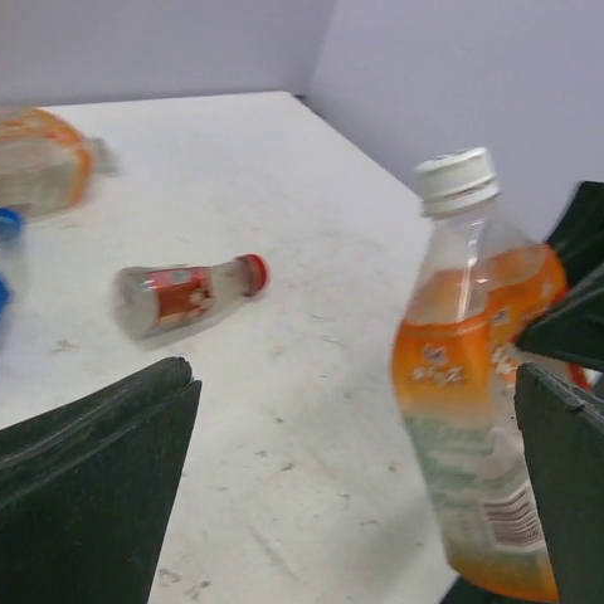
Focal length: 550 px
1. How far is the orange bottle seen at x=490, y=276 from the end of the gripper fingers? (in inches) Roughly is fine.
3 inches away.
